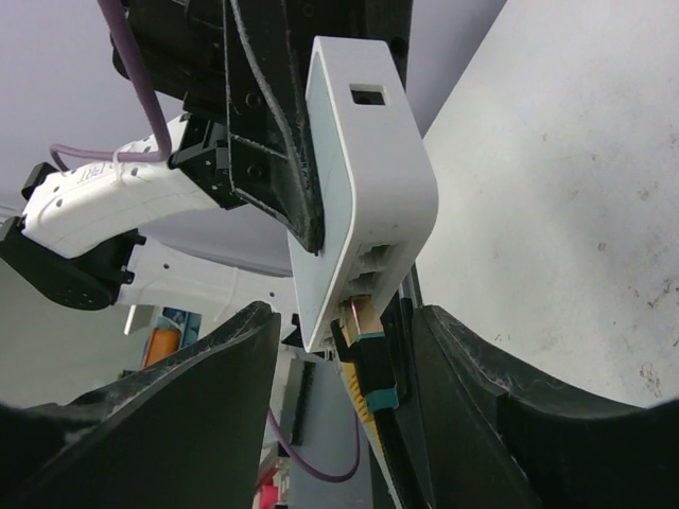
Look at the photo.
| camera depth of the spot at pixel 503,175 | 18.7 in. |
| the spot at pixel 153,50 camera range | 9.9 in. |
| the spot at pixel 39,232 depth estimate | 15.6 in. |
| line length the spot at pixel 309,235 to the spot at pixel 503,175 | 15.1 in. |
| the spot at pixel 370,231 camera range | 4.6 in. |
